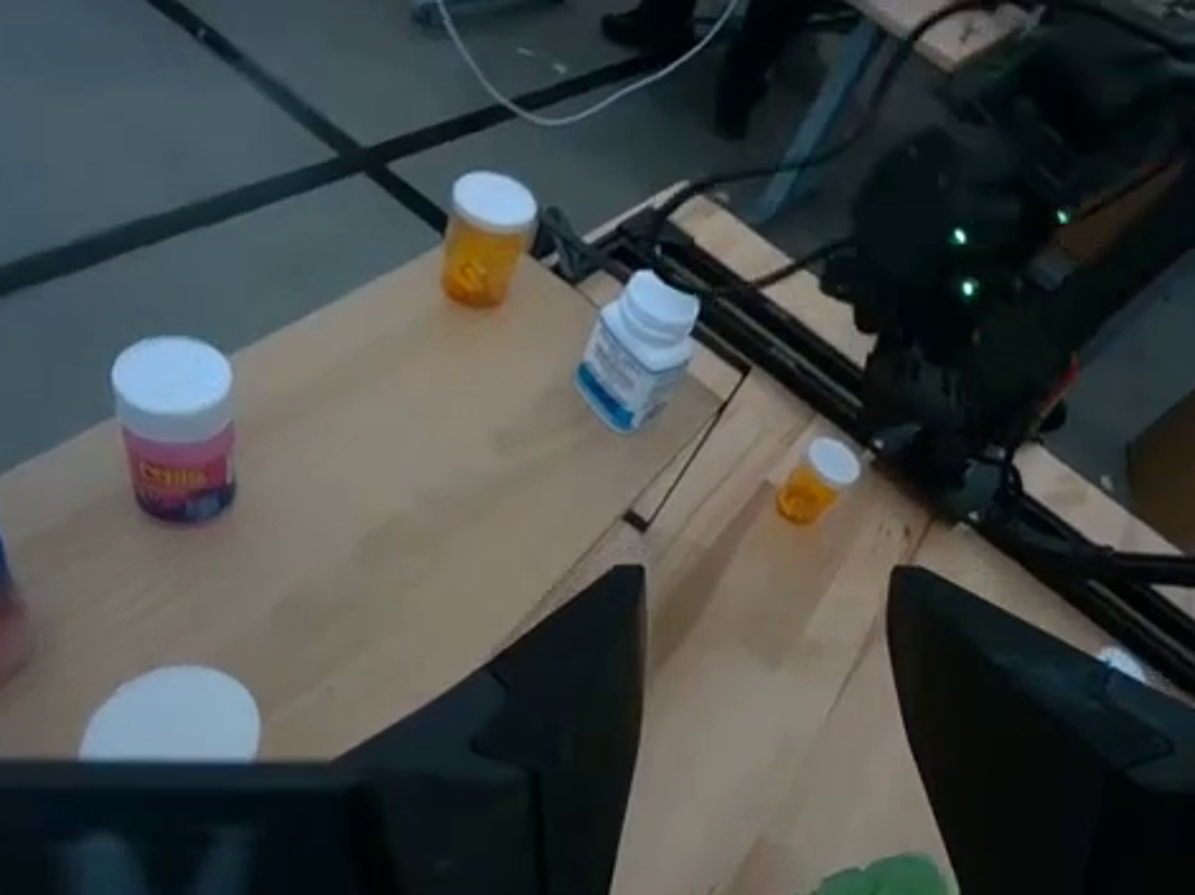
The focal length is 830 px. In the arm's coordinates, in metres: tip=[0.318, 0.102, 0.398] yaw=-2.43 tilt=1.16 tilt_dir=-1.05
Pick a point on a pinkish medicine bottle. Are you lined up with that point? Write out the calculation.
Pinkish medicine bottle: at (171, 369)
Going straight down, the gripper lands: below the picture
Offset right in the picture ≈ -0.149 m
Offset up in the picture ≈ 0.170 m
Picture right, in the arm's axes = (cos(yaw), sin(yaw)) = (cos(-2.43), sin(-2.43)) = (-0.757, -0.653)
Picture up, in the arm's axes = (-sin(yaw), cos(yaw)) = (0.653, -0.757)
Move = offset right × picture right + offset up × picture up = -0.149 × (-0.757, -0.653) + 0.170 × (0.653, -0.757) = (0.224, -0.031) m
Target = tip + move = (0.318, 0.102) + (0.224, -0.031) = (0.542, 0.071) m
Distance to move = √(0.224² + (-0.031)²) = 0.226 m
Lined up (within 0.02 m)? 0.226 ≥ 0.02, so no
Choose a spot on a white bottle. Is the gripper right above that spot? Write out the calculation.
White bottle: at (639, 347)
Going straight down, the gripper lands: below the picture
Offset right in the picture ≈ 0.028 m
Offset up in the picture ≈ 0.277 m
Picture right, in the arm's axes = (cos(yaw), sin(yaw)) = (cos(-2.43), sin(-2.43)) = (-0.757, -0.653)
Picture up, in the arm's axes = (-sin(yaw), cos(yaw)) = (0.653, -0.757)
Move = offset right × picture right + offset up × picture up = 0.028 × (-0.757, -0.653) + 0.277 × (0.653, -0.757) = (0.160, -0.228) m
Target = tip + move = (0.318, 0.102) + (0.160, -0.228) = (0.478, -0.126) m
Distance to move = √(0.160² + (-0.228)²) = 0.279 m
Lined up (within 0.02 m)? 0.279 ≥ 0.02, so no
